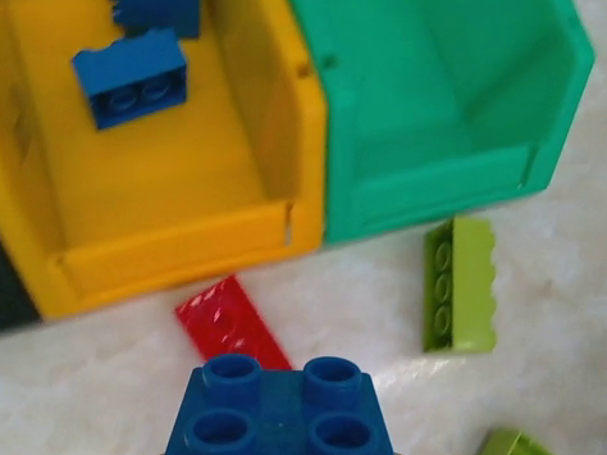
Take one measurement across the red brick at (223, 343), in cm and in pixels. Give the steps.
True size ≈ 3.1 cm
Edge pixels: (201, 358), (262, 319)
Apparent size = sqrt((262 - 201)^2 + (358 - 319)^2) = 72 px
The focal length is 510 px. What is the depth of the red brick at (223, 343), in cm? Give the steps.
Depth = focal length * true size / apparent size = 510 * 3.1 / 72 = 22.0 cm
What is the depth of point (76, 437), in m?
0.223
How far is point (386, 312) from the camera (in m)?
0.256
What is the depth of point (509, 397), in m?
0.259
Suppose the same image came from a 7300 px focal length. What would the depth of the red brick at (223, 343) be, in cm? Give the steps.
Depth = focal length * true size / apparent size = 7300 * 3.1 / 72 = 314.3 cm
